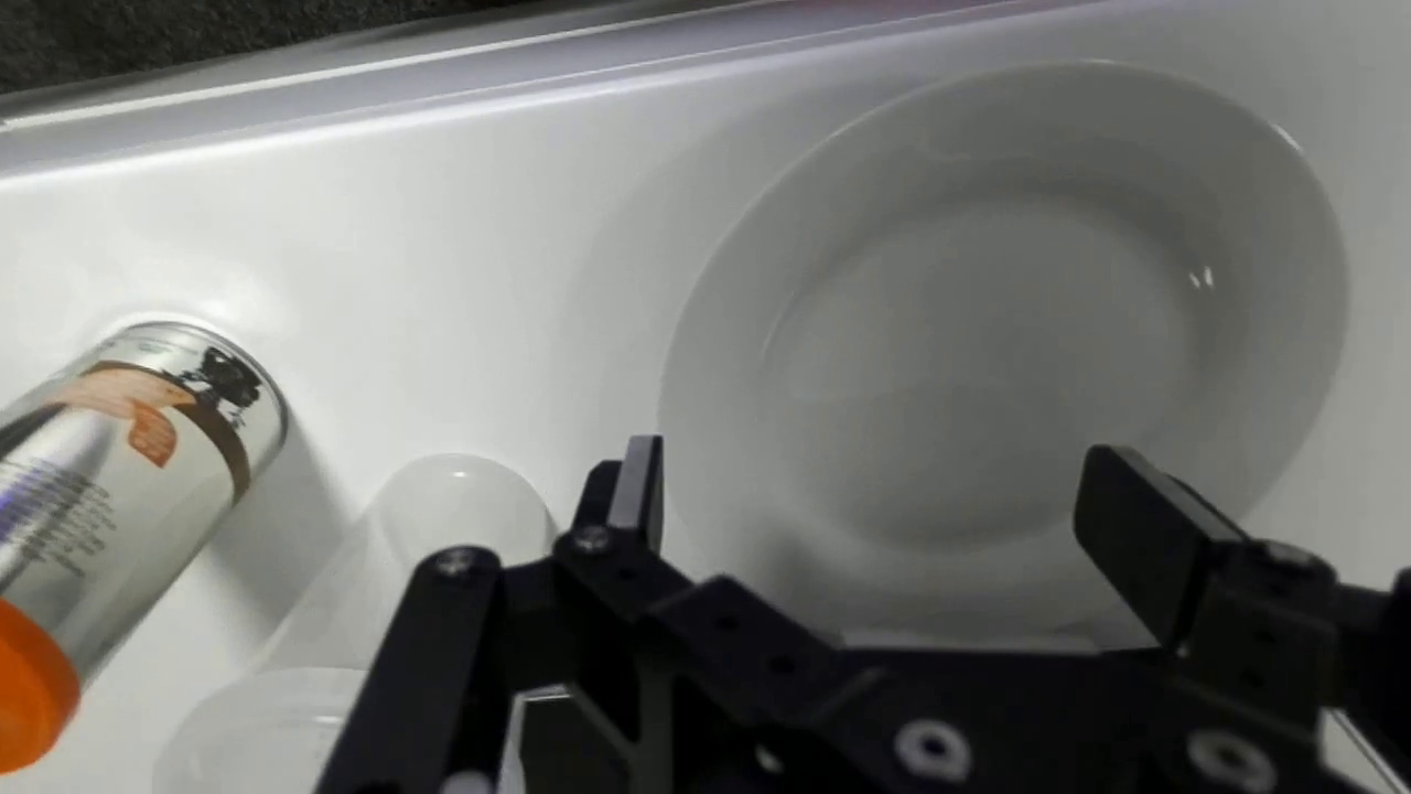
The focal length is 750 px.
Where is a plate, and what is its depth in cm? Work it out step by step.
Position in the image: (992, 332)
Endpoints: (672, 346), (1337, 362)
Size in the image = √((1337 − 672)² + (362 − 346)²) = 665 px
True size ≈ 24.2 cm
Depth = focal length × true size ÷ size in the image = 750 × 24.2 ÷ 665 = 27.3 cm
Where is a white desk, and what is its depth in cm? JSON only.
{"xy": [441, 287], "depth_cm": 27.4}
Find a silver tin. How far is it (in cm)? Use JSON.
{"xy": [142, 474], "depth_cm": 22.9}
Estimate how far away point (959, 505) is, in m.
0.319
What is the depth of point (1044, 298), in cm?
27.1
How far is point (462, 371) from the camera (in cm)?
29.1
